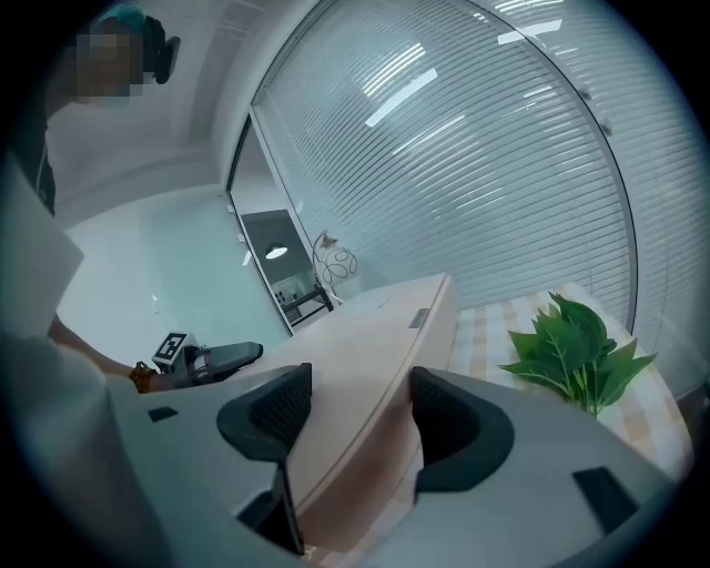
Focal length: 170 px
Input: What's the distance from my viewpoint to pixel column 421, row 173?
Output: 418 mm
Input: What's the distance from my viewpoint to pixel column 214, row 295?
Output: 1172 mm
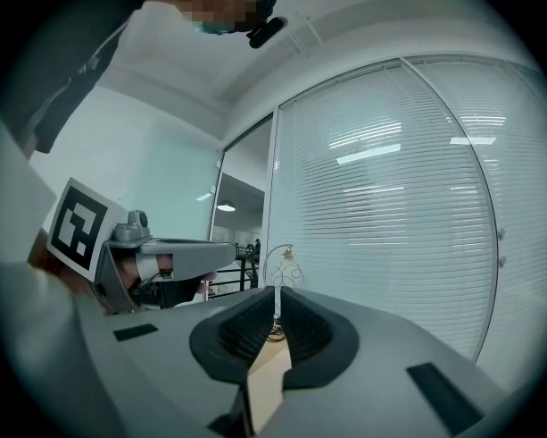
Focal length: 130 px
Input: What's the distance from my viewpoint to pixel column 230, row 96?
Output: 1701 mm
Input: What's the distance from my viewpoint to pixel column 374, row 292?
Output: 404 mm
